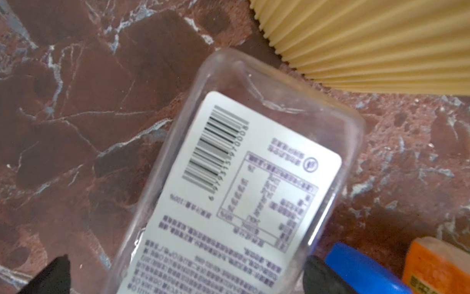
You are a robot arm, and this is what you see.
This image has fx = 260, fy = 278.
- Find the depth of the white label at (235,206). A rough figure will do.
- 10 cm.
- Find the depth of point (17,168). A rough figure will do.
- 12 cm.
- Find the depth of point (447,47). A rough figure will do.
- 6 cm.
